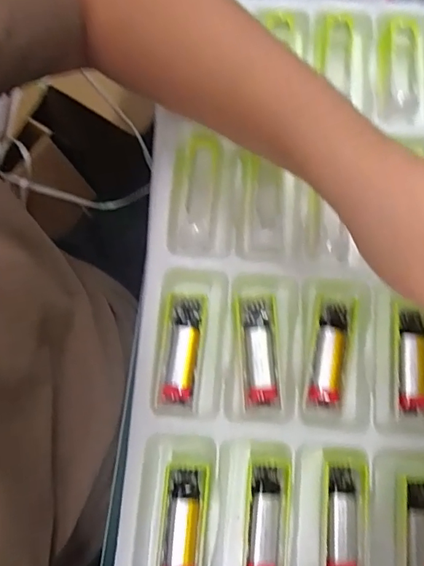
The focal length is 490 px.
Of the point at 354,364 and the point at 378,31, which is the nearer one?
the point at 354,364

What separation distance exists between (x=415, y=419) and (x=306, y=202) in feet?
0.548

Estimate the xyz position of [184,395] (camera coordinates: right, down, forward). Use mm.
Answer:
(-17, 76, 328)

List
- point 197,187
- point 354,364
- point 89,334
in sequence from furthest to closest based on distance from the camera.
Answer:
point 89,334 → point 197,187 → point 354,364

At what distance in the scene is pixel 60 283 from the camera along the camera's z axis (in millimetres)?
383

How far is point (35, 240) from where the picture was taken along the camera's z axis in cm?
35.4

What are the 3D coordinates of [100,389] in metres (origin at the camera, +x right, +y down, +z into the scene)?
(-0.094, 0.092, 0.424)

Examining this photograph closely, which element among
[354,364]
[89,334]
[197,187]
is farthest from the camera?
[89,334]

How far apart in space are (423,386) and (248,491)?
133 mm

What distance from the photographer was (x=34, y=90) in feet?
2.825

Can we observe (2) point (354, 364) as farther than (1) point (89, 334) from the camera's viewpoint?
No

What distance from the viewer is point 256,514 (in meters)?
0.305

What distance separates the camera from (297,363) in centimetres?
32.6

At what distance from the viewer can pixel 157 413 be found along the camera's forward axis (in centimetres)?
32.5

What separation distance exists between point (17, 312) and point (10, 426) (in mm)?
69

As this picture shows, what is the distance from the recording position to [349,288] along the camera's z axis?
334 mm

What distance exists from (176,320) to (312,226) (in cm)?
11.9

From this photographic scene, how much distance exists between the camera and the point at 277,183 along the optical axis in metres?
0.361

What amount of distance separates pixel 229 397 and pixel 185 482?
0.060 metres

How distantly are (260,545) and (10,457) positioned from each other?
6.37 inches

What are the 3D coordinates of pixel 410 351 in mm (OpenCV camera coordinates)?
(135, 47, 322)

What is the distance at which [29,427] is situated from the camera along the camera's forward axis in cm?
32.5
